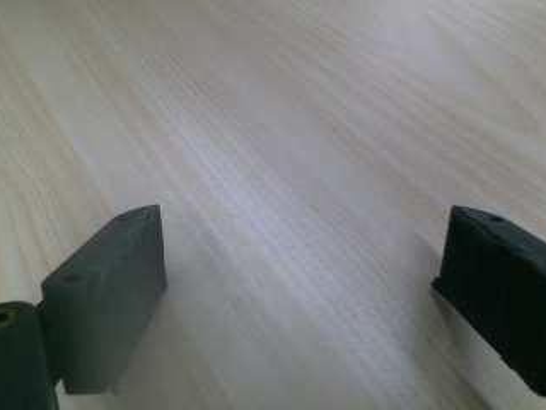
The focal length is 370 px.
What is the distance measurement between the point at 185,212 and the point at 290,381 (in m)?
0.056

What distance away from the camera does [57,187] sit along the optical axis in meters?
0.117

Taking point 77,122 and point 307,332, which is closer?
point 307,332

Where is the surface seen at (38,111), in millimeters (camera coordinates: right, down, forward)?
(-85, -34, 133)

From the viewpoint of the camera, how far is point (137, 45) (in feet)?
0.495

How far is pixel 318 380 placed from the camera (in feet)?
0.296

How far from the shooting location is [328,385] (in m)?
0.090

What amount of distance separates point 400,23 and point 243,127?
8.7 cm

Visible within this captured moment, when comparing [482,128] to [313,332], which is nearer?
[313,332]

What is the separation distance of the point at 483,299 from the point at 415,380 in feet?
0.101

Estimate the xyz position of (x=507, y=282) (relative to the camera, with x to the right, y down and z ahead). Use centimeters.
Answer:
(4.2, 1.4, 6.6)

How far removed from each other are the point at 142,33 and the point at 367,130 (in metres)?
0.102

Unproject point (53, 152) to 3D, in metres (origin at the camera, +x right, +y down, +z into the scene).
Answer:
(-0.074, -0.018, 0.124)

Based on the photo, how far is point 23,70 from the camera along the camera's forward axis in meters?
0.143

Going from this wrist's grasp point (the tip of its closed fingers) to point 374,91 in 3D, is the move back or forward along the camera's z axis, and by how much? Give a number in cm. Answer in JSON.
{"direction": "forward", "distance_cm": 2.6}

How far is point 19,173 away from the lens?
120mm

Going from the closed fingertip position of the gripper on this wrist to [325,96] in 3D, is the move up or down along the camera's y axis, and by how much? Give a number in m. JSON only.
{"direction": "up", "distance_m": 0.046}

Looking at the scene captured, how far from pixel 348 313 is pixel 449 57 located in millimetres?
112

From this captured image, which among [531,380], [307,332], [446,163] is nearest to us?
[531,380]

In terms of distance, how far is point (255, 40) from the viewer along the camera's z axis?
0.152m

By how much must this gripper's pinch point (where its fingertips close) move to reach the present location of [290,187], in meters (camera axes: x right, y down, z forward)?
(-0.002, -0.012, 0.005)

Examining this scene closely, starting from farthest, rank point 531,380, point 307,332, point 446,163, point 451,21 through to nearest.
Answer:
point 451,21 > point 446,163 > point 307,332 > point 531,380

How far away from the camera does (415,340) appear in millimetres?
95

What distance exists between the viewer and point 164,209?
0.372 feet

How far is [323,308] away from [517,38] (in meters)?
0.141

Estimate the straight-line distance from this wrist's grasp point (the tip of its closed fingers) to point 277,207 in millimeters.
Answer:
9

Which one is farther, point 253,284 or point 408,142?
point 408,142
